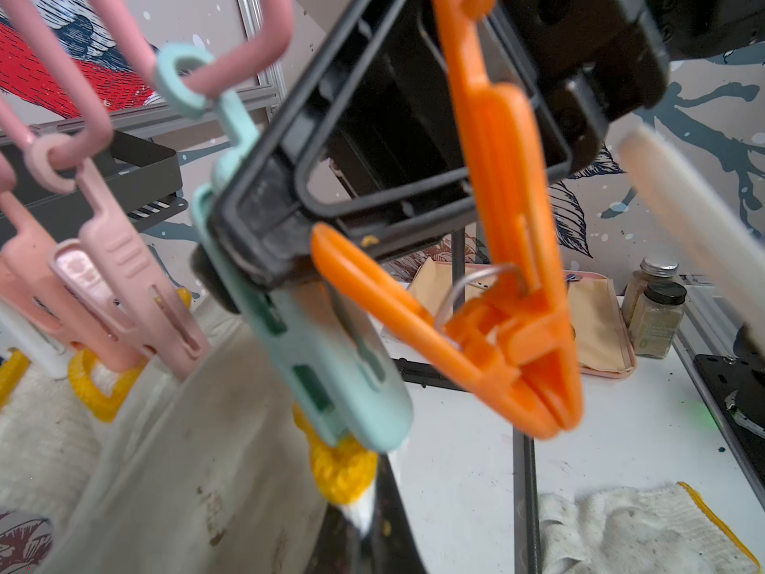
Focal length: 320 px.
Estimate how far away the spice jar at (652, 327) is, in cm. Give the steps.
True span ≈ 11.0 cm
Opposite edges: (641, 354), (671, 282)
Span in the image = √((671 - 641)² + (354 - 282)²) = 78 px
Distance from the camera = focal length · true span / span in the image = 320 · 11.0 / 78 = 45.1 cm
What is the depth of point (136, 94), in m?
0.482
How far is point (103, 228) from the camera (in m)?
0.086
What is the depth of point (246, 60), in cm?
5.4
